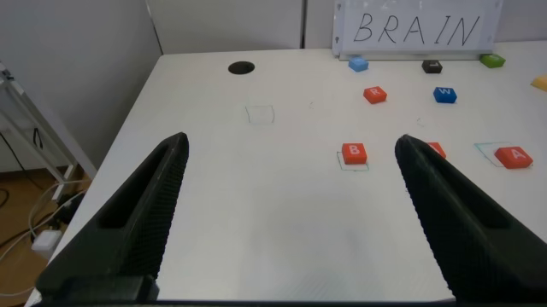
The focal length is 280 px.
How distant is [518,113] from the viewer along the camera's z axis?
474 mm

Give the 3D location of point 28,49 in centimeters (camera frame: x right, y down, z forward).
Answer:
(-34.6, -14.8, 39.4)

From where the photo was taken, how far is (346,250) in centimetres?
31.2

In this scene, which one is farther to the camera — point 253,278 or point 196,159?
point 196,159

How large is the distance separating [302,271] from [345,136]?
23.2 centimetres

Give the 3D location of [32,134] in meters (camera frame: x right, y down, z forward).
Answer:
(-1.004, -0.078, 1.165)

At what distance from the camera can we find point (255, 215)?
1.136 ft

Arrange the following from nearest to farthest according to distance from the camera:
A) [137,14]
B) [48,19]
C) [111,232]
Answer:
[111,232] < [48,19] < [137,14]

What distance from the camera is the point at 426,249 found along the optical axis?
1.015 ft

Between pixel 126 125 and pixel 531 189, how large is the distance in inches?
24.21

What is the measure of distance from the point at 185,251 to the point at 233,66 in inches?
16.66

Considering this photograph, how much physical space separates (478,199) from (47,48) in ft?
1.825

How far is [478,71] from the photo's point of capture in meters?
0.574

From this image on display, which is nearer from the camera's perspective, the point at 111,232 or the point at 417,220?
the point at 111,232

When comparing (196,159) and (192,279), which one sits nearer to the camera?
(192,279)

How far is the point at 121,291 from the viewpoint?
60 mm

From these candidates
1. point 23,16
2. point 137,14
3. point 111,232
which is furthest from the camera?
point 137,14

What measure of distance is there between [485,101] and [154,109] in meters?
0.609

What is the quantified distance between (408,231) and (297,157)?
6.88 inches

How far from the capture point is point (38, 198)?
1.264m

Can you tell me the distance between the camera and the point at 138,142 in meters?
0.447

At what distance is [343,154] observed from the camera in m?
0.407

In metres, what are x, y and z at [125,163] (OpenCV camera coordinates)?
(-0.217, 0.016, 0.416)
